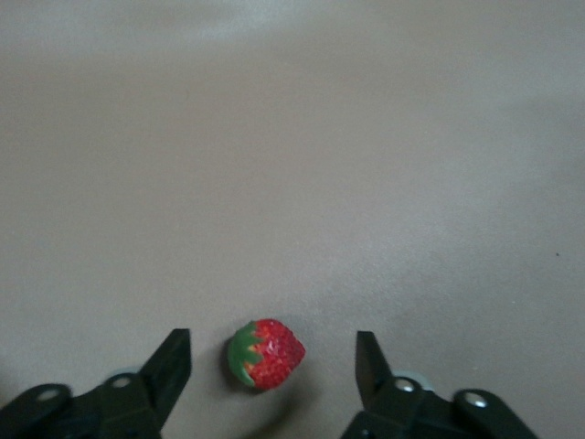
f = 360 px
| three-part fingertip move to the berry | left 0.003 meters; up 0.003 meters; back 0.002 meters |
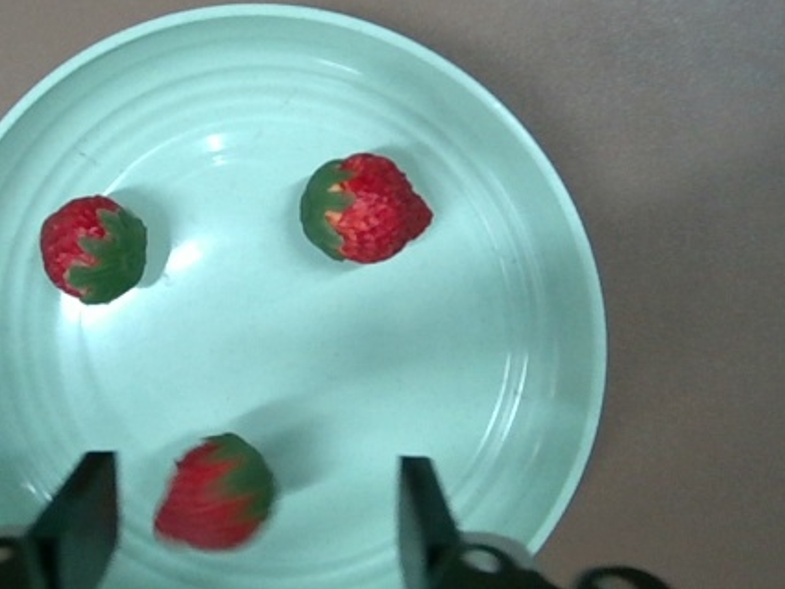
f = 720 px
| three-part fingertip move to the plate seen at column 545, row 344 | right 0.082 meters; up 0.028 meters; forward 0.048 meters |
